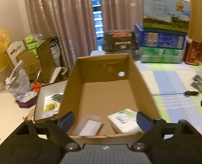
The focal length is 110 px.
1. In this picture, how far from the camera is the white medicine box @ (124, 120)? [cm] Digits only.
27.2
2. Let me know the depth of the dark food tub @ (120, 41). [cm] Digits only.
55.5
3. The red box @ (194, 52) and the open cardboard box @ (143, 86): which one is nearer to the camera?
open cardboard box
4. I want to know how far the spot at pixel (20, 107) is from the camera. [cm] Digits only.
80.9
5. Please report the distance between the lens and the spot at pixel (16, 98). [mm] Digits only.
794
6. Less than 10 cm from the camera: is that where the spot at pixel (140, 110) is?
no
